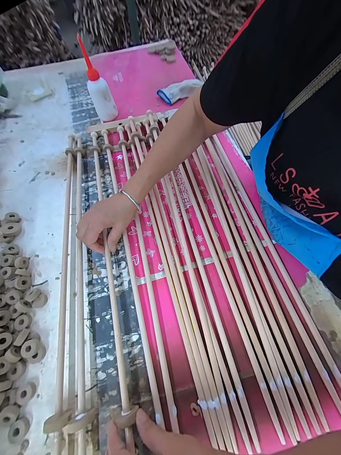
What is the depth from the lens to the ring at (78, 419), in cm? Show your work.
Edges: (66, 433), (96, 407)
Actual size across the view ≈ 5.8 cm
Size in pixels = √((96 - 66)² + (433 - 407)²) = 40 px
Focal length ≈ 170 px
Distance = focal length × actual size / size in pixels = 170 × 5.8 / 40 = 24.6 cm
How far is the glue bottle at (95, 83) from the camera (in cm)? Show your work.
Edges: (77, 34), (112, 121)
Actual size across the view ≈ 26.8 cm
Size in pixels = √((112 - 77)² + (121 - 34)²) = 94 px
Distance = focal length × actual size / size in pixels = 170 × 26.8 / 94 = 48.5 cm
